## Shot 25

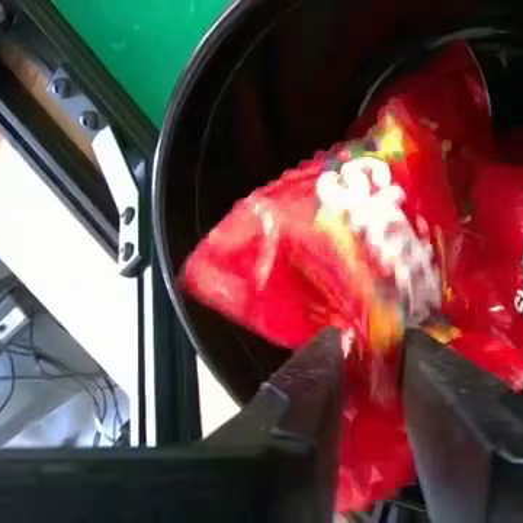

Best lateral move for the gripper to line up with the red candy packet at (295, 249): left.
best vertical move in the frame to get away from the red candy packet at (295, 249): down
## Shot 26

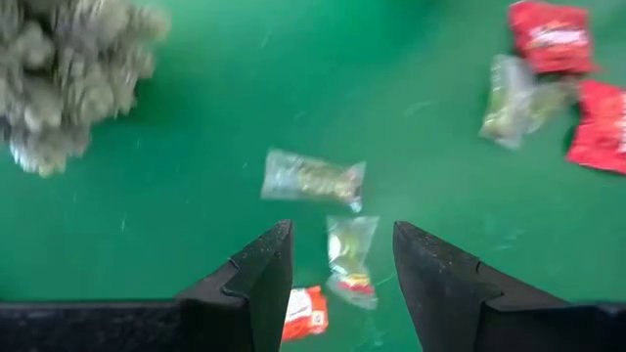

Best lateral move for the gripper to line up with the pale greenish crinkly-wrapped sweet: left.
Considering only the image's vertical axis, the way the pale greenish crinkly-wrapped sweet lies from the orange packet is up.
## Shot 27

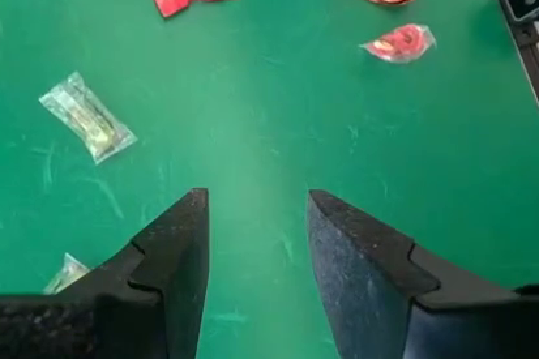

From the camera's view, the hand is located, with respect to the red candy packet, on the left.
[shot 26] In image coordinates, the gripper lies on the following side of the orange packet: right.
